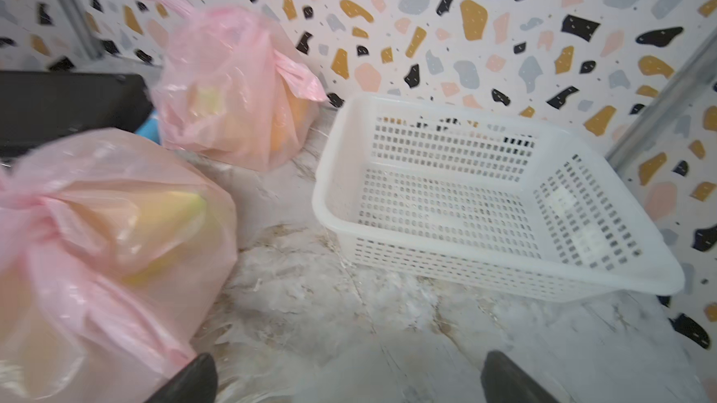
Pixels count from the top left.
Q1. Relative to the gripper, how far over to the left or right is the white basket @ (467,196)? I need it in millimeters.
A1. Something like 181 mm to the right.

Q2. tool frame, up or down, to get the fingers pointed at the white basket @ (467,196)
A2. Shift down.

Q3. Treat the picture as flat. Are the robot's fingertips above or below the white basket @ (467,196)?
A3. In the picture, the robot's fingertips are below the white basket @ (467,196).

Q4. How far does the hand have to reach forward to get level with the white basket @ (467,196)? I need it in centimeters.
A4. Close to 33.8 cm.

